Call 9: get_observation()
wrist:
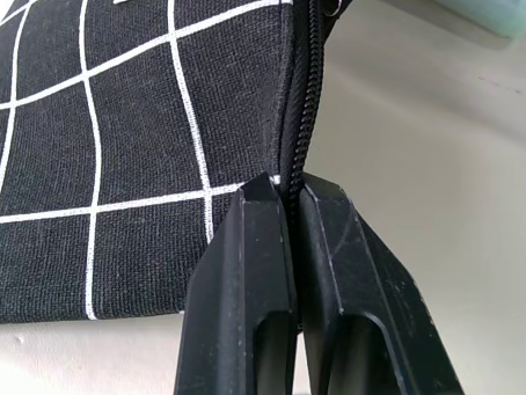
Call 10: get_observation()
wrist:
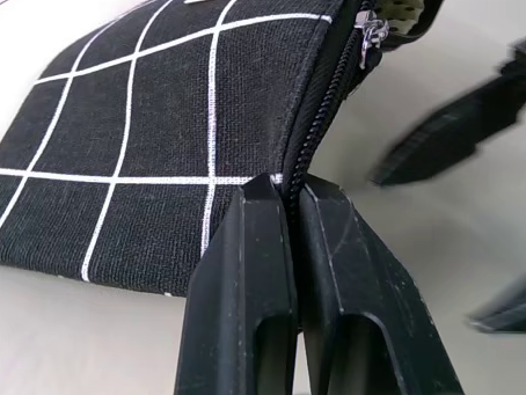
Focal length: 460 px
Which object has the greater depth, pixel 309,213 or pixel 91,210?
Pixel 91,210 is the more distant one.
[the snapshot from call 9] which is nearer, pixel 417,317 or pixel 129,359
It's pixel 417,317.
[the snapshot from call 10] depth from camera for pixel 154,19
Estimated at 16.3 centimetres.
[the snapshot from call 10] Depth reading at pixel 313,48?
The camera is 10.7 centimetres from pixel 313,48.
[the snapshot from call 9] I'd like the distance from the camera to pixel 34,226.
It's 14.2 centimetres away.
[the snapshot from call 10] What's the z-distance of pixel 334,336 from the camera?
Somewhere near 6.3 centimetres.
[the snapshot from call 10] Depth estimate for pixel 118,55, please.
Looks like 16.4 centimetres.
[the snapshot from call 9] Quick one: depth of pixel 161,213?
I'd say 12.2 centimetres.
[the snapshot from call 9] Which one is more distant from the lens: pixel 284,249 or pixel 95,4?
Pixel 95,4 lies farther out.
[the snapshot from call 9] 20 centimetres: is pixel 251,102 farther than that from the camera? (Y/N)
N
